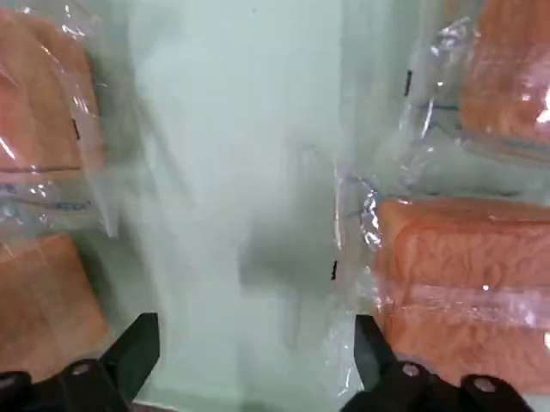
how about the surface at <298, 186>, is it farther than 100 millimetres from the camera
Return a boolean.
True
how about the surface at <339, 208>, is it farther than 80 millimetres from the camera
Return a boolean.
True
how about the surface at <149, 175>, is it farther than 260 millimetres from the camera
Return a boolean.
False
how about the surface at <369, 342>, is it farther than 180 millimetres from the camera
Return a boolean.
False
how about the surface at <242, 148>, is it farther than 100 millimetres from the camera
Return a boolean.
True
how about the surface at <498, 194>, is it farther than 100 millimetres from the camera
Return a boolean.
True
